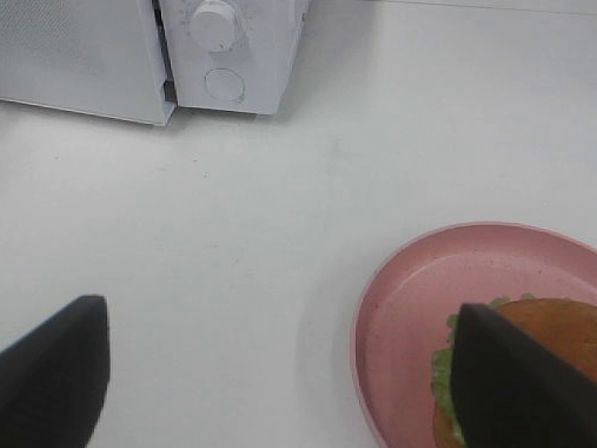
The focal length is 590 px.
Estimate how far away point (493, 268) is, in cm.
40.6
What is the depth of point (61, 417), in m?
0.09
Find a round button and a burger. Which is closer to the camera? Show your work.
Round button: pixel (224, 85), depth ≈ 50.5 cm
Burger: pixel (577, 331), depth ≈ 28.1 cm
Compare the depths: 28.1 < 50.5
Closer to the camera: burger
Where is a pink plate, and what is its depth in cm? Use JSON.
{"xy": [452, 267], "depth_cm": 40.5}
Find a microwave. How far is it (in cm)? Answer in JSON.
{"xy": [130, 22], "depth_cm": 46.5}
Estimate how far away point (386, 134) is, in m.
0.51
